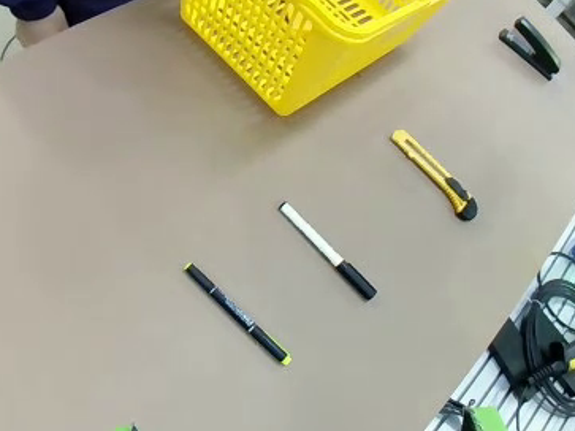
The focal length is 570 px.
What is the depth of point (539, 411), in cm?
79.3
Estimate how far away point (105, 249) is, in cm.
52.8
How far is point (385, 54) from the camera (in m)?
0.727
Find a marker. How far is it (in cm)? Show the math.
Position in the image: (342, 266)
Endpoints: (281, 205), (373, 297)
Span in pixels = √((373 − 281)² + (297 − 205)²) = 130 px
True span ≈ 13.7 cm
Distance from the camera = focal length × true span ÷ span in pixels = 570 × 13.7 ÷ 130 = 60.1 cm
